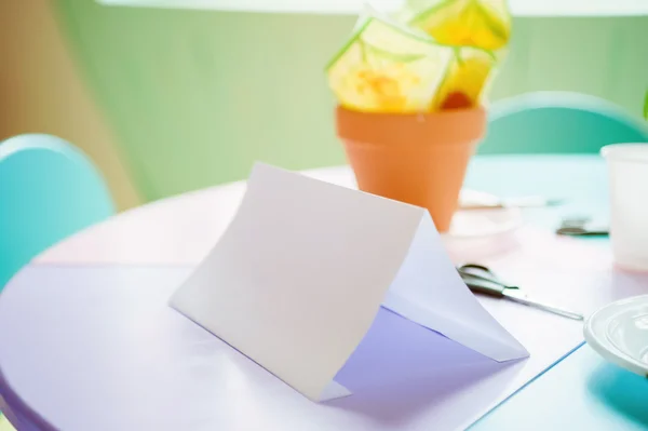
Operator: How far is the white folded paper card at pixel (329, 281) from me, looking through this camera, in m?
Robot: 0.728 meters, roughly.
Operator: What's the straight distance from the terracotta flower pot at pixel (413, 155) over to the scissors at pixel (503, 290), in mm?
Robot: roughly 164 millimeters
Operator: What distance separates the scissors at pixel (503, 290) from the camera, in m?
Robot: Maybe 0.824 meters.
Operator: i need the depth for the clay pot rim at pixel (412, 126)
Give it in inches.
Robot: The camera is 35.9 inches from the clay pot rim at pixel (412, 126).
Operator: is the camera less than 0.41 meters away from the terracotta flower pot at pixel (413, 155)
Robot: nope
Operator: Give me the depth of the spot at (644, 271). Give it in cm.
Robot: The camera is 87.7 centimeters from the spot at (644, 271).
